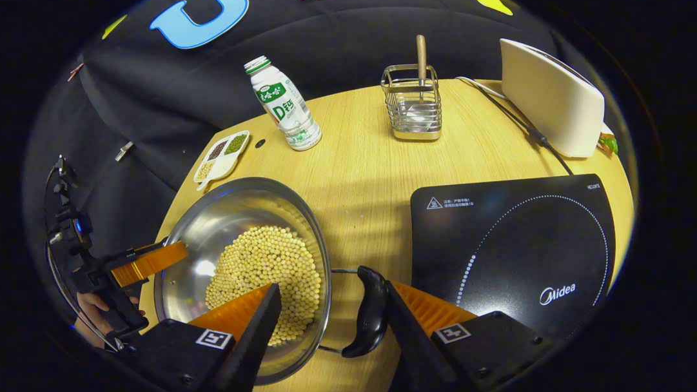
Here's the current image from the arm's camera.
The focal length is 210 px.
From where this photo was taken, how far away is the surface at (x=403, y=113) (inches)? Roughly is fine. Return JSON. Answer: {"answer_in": 11}
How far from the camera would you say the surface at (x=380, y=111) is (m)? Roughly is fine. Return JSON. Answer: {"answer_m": 0.38}
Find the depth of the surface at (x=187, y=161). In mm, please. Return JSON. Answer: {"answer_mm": 742}
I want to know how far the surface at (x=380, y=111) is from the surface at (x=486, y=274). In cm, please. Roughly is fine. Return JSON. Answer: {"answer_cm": 36}
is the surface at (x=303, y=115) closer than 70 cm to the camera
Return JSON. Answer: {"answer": true}
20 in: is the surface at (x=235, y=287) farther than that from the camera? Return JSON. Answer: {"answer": false}
